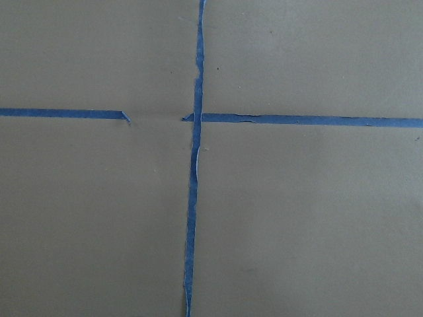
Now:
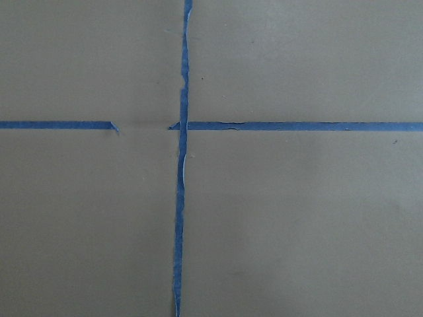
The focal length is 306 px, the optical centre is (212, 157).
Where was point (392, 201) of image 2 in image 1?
[412, 199]
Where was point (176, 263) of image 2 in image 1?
[187, 258]
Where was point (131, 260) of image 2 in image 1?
[141, 255]
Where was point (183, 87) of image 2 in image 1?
[198, 77]
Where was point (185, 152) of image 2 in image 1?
[199, 145]
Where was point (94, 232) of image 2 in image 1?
[103, 225]
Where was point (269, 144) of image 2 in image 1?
[286, 139]
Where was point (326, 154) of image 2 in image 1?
[345, 149]
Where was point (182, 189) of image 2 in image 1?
[195, 182]
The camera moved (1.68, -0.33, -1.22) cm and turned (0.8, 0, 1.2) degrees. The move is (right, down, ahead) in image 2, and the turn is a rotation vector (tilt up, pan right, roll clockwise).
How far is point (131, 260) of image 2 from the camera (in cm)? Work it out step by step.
Same point in image 1: (141, 255)
Lens distortion: small
Corrected for the turn = (141, 255) rotated by (-0.8, 0, -1.2) degrees = (143, 261)
Shift in x = 143 - 131 = 12 px
Pixels from centre = 143 - 212 = -69 px
Depth = (focal length · move right - pixels from centre · move ahead) / shift = (306 · 1.68 - (-69) · (-1.22)) / 12 = (514.08 - 84.18) / 12 = 429.9 / 12 = 35.8 cm
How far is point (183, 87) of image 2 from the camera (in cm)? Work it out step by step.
Same point in image 1: (198, 77)
Lens distortion: small
Corrected for the turn = (198, 77) rotated by (-0.8, 0, -1.2) degrees = (196, 82)
Shift in x = 196 - 183 = 13 px
Pixels from centre = 196 - 212 = -16 px
Depth = (focal length · move right - pixels from centre · move ahead) / shift = (306 · 1.68 - (-16) · (-1.22)) / 13 = (514.08 - 19.52) / 13 = 494.56 / 13 = 38.0 cm
